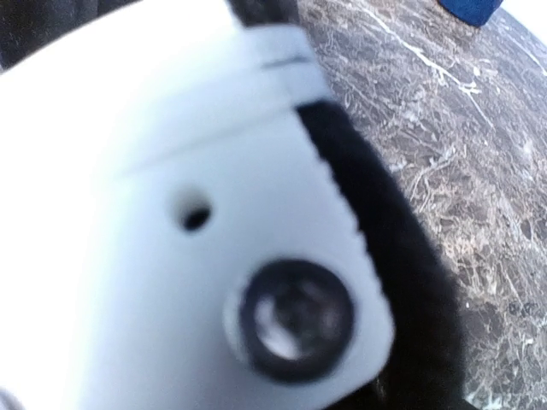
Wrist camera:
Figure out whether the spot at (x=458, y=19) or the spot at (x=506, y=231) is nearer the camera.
spot at (x=506, y=231)

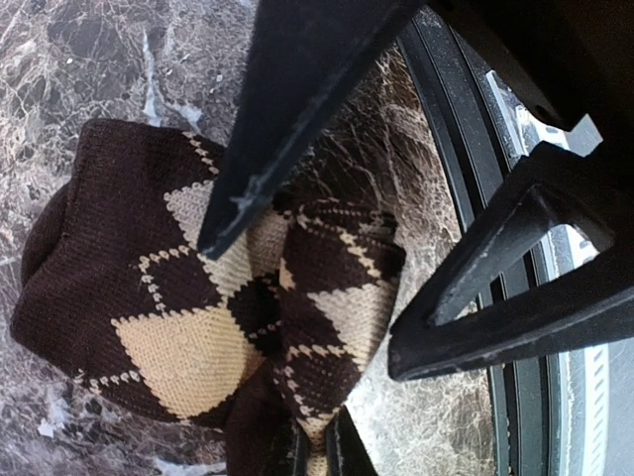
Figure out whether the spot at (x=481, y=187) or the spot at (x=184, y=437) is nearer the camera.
spot at (x=184, y=437)

